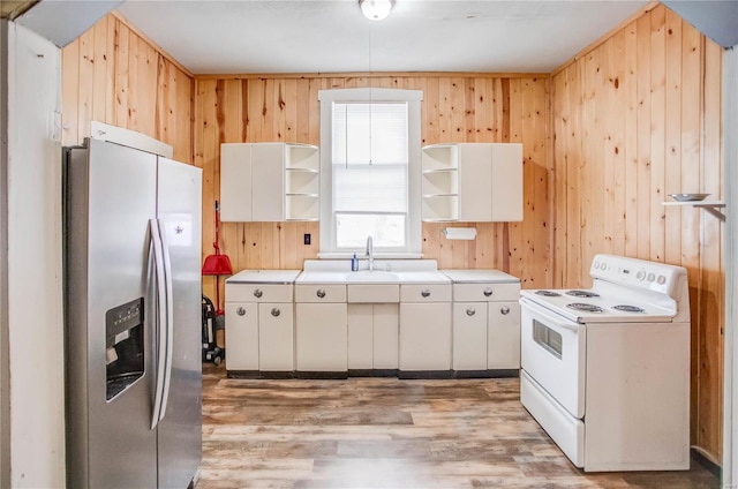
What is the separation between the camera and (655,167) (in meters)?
2.60

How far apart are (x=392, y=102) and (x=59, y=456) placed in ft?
11.7

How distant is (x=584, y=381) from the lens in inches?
86.8

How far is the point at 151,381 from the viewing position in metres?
1.60

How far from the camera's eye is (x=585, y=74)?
3.39 m

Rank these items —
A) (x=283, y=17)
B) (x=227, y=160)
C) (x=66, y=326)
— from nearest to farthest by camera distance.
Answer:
(x=66, y=326) < (x=283, y=17) < (x=227, y=160)

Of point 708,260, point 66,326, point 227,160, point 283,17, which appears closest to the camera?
point 66,326

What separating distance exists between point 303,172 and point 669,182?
2836mm

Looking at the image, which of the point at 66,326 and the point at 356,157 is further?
the point at 356,157

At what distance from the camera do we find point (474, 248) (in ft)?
13.2

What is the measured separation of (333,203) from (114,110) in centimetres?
190

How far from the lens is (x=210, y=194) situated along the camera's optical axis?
3.97 m

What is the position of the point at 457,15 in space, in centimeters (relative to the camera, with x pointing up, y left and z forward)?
(155, -60, 279)

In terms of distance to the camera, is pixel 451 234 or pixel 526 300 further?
pixel 451 234

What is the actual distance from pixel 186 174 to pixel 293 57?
6.68ft

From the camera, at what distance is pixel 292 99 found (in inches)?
155

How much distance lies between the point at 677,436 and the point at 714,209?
1.22m

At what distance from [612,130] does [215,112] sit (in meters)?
3.43

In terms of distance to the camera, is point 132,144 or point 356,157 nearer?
point 132,144

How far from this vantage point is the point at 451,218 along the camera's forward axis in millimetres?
3867

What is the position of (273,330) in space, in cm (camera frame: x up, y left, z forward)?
(-72, 80, 346)

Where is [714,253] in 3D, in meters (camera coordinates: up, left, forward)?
(-0.05, -1.82, 2.17)

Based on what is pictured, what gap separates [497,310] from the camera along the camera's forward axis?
349 centimetres
